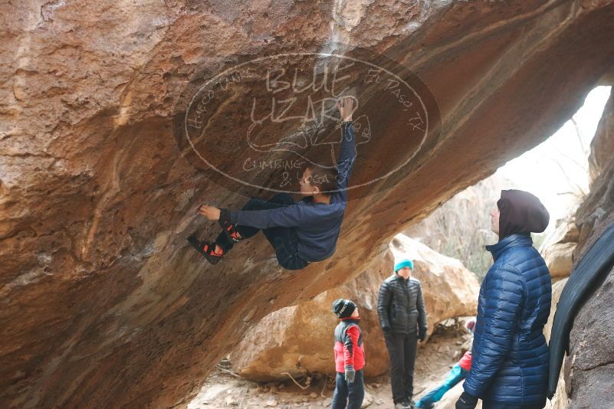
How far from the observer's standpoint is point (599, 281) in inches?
115

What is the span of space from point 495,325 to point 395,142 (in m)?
1.39

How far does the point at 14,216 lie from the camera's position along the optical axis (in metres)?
2.35

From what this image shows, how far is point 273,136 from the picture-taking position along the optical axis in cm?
307

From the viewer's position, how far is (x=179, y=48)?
245 centimetres

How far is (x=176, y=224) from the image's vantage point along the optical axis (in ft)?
10.3

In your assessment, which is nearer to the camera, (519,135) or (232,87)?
(232,87)

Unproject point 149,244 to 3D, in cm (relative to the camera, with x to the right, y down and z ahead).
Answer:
(-83, 21, 310)

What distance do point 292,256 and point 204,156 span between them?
2.68ft

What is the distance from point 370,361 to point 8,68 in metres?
5.87

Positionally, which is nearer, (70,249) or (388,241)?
(70,249)

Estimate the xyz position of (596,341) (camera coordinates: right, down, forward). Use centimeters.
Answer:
(128, 61, 261)

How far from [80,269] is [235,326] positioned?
2.33 meters

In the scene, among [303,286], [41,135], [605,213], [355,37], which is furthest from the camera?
[303,286]

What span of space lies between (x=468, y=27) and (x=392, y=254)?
518 centimetres

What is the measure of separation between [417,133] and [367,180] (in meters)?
0.44

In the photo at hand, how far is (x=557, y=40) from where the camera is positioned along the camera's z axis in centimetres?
359

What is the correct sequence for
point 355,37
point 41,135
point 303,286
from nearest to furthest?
point 41,135 → point 355,37 → point 303,286

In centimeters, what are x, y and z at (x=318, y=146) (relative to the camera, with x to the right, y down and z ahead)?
(7, -33, 337)

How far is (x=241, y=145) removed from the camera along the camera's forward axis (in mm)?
2971

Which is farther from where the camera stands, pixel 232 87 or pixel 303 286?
pixel 303 286

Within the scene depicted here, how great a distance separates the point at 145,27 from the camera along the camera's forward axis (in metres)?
2.38

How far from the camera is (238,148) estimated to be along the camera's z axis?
9.79ft
